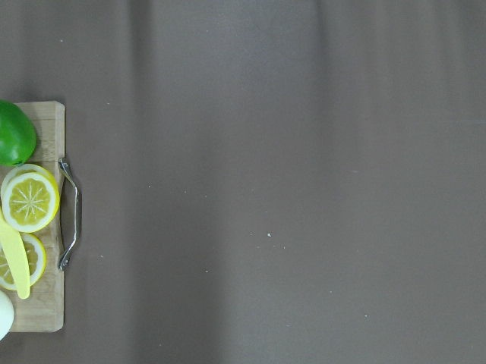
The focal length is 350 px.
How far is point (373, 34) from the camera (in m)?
0.368
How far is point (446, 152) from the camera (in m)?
0.355
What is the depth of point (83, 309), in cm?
36.9
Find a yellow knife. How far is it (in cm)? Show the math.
Pixel: (11, 240)
Edges: (5, 256), (24, 250)
Size in the image = √((24 - 5)² + (256 - 250)²) = 20 px
Real size ≈ 2.1 cm
Distance from the camera = focal length × real size / size in the image = 350 × 2.1 / 20 = 36.8 cm
